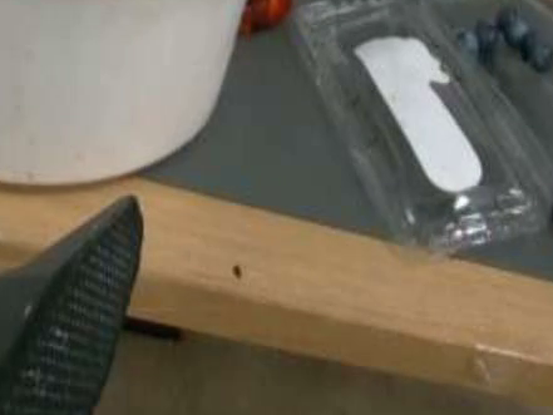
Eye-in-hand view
Input: I need the actual distance from the surface at (444, 339) to the surface at (266, 131), not the on-screen one.
A) 5.5 in
B) 21.0 in
C) 13.4 in
D) 8.6 in
Output: A) 5.5 in
Input: In this image, which is closer: the surface at (21, 164) or the surface at (266, 131)?
A) the surface at (266, 131)
B) the surface at (21, 164)
Output: B) the surface at (21, 164)
Input: If I'm looking through this camera, how far away is the surface at (444, 339)?
A) 5.9 in
B) 11.4 in
C) 42.5 in
D) 22.0 in
Output: B) 11.4 in
Input: Range to the surface at (522, 48)?
A) 31.4 in
B) 18.3 in
C) 53.9 in
Output: B) 18.3 in
